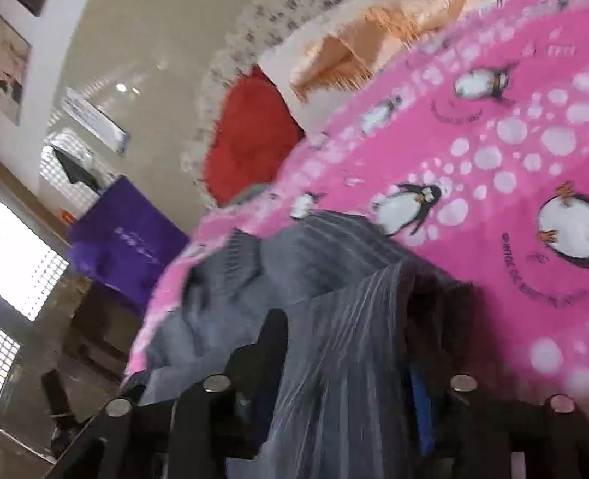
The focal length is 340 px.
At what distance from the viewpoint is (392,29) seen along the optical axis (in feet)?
1.604

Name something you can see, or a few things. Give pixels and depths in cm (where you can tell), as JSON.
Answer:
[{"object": "shirt", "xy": [330, 338]}, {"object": "blanket", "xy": [576, 153], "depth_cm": 12.1}]

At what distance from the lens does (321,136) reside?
426 mm

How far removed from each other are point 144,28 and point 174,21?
17.1 centimetres

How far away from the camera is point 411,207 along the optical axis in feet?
0.653

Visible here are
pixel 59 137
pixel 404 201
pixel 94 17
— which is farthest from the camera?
pixel 59 137

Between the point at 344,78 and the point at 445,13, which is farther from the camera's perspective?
the point at 344,78

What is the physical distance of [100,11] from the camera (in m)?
1.023

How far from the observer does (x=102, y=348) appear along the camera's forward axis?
5.175ft

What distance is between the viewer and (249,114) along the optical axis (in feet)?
2.752

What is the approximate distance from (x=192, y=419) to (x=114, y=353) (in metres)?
1.913

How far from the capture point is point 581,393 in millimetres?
84

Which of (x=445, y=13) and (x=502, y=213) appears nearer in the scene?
(x=502, y=213)

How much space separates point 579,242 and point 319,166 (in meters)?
0.270

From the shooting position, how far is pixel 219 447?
6.4 cm

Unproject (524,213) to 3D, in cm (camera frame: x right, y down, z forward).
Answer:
(11.1, -1.2, 13.6)

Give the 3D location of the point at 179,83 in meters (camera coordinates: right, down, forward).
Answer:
(-0.472, -0.612, 1.190)

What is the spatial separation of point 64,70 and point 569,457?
202.2 cm
